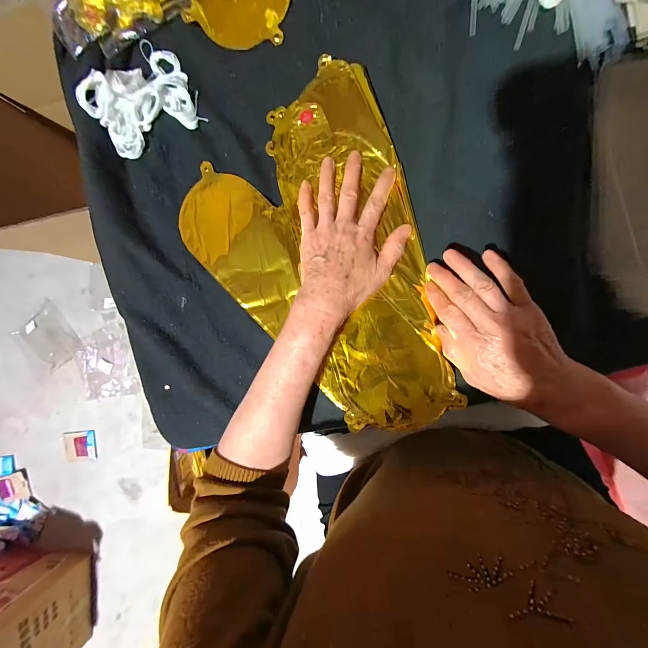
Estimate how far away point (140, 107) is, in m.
0.333
